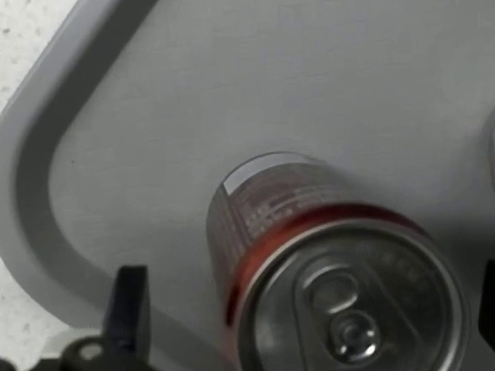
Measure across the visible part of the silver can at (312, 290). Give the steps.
Physical size ≈ 5.6 cm
Opposite edges: (225, 308), (446, 264)
Size in pixels = √((446 − 225)² + (308 − 264)²) = 225 px
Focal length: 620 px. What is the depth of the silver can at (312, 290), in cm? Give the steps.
Depth = focal length × physical size ÷ size in pixels = 620 × 5.6 ÷ 225 = 15.4 cm
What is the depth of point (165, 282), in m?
0.248
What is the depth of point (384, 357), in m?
0.159
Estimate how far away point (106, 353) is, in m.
0.115
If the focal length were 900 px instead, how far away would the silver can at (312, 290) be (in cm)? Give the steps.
Depth = focal length × physical size ÷ size in pixels = 900 × 5.6 ÷ 225 = 22.4 cm
